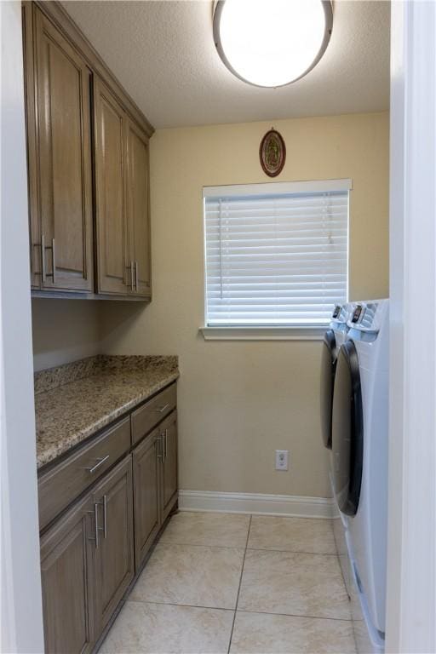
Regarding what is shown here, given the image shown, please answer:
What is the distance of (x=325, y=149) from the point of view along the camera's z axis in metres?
2.32

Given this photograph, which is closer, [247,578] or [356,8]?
[356,8]

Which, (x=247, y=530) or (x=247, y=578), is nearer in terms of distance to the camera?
(x=247, y=578)

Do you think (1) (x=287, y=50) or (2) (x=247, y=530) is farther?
(2) (x=247, y=530)

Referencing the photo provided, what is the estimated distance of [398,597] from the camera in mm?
665

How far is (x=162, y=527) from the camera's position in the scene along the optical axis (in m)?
2.20

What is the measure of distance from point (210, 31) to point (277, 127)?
2.87 feet

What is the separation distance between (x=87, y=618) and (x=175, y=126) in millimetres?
2437

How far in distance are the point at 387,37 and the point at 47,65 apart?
1319 mm

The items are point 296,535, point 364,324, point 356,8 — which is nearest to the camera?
point 364,324

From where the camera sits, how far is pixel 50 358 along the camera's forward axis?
1.99 meters

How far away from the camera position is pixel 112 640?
1547 mm

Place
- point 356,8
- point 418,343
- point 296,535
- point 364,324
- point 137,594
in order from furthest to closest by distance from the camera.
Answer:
point 296,535 > point 137,594 > point 356,8 > point 364,324 > point 418,343

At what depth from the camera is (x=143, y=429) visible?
6.22 feet

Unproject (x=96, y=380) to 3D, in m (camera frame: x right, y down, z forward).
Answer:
(-0.67, 0.29, 2.22)

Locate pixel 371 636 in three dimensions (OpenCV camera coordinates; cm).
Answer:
(44, 88, 114)

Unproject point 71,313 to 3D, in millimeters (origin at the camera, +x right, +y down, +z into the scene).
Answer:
(-811, -73, 2215)

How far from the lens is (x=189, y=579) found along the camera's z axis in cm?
189

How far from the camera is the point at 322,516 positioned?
243 cm

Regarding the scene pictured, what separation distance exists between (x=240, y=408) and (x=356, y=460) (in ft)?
4.34

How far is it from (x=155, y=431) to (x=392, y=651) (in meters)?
1.51

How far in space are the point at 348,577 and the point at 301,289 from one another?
148 centimetres

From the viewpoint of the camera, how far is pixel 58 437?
3.92ft
